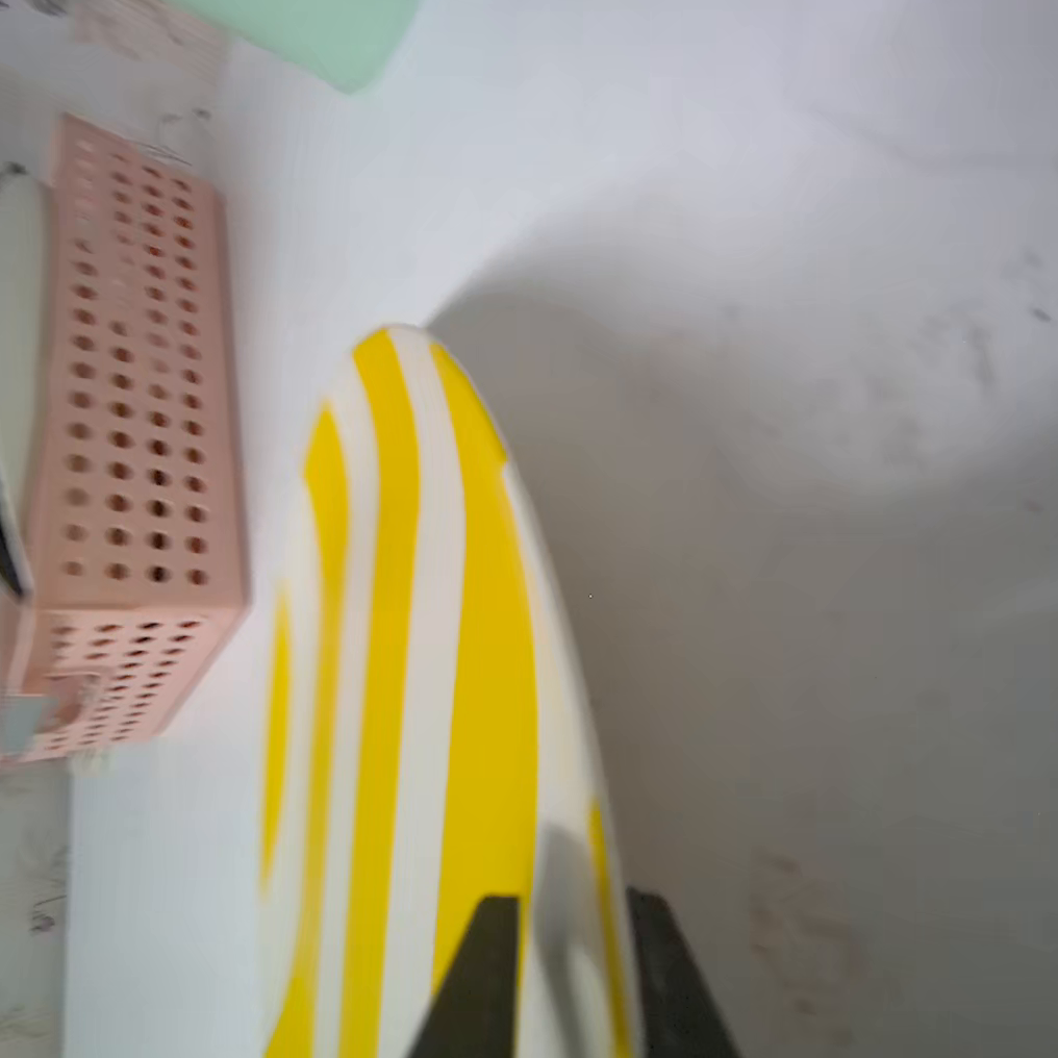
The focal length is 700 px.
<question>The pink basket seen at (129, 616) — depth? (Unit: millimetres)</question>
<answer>290 millimetres</answer>
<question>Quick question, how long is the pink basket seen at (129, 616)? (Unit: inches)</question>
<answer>12.2 inches</answer>
